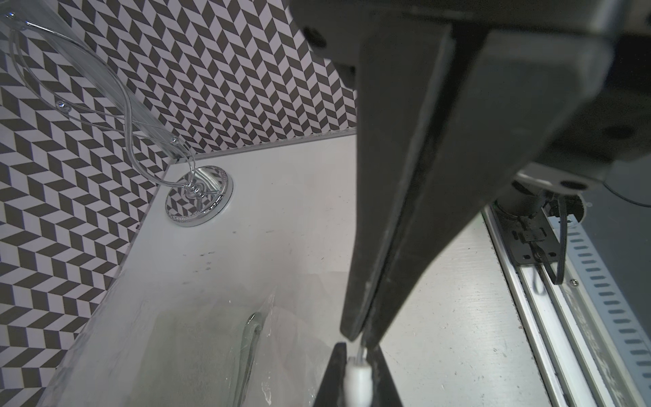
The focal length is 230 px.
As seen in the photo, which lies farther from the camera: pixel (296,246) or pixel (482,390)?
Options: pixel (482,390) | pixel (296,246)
pixel (296,246)
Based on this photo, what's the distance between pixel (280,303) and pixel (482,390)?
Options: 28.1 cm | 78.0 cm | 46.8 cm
28.1 cm
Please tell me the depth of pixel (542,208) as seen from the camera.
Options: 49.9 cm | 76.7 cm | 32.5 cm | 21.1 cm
32.5 cm
